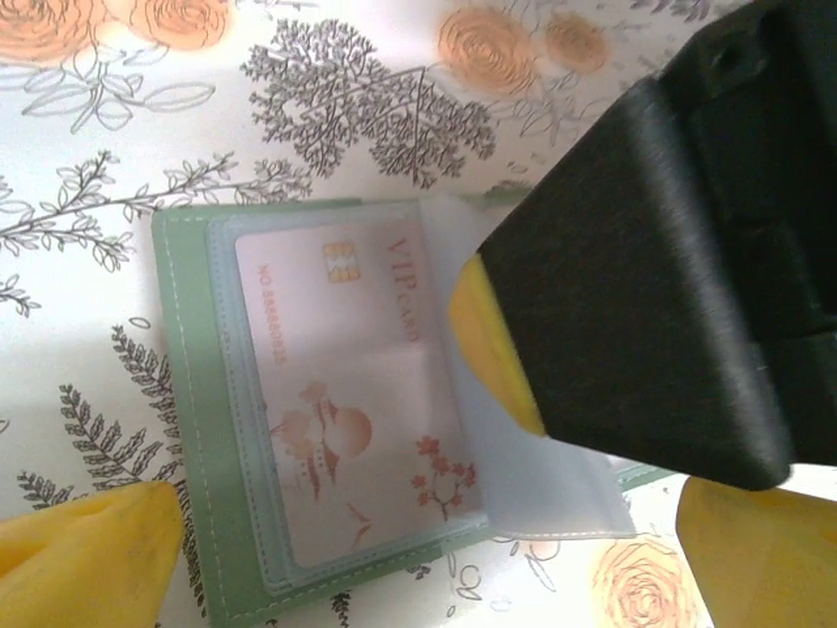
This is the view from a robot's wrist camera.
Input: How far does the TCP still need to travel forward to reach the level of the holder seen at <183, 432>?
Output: Approx. 2.7 centimeters.
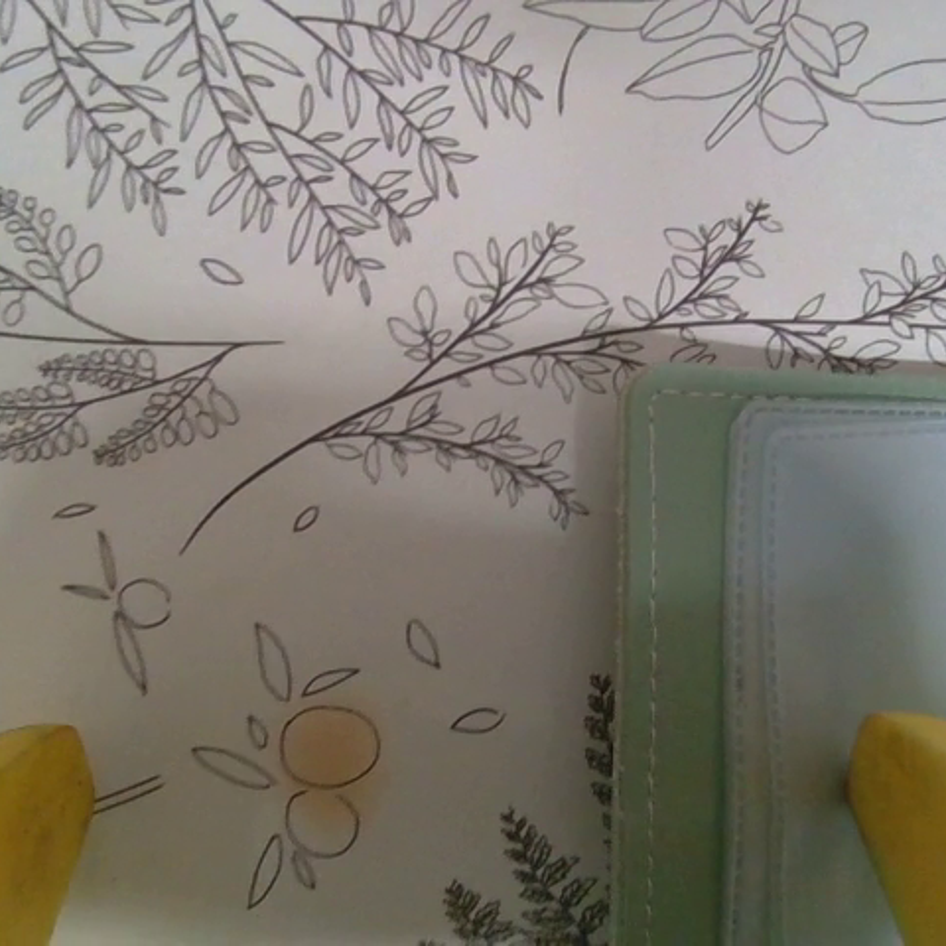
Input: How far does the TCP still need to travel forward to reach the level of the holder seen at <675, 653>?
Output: Approx. 0.7 centimeters.
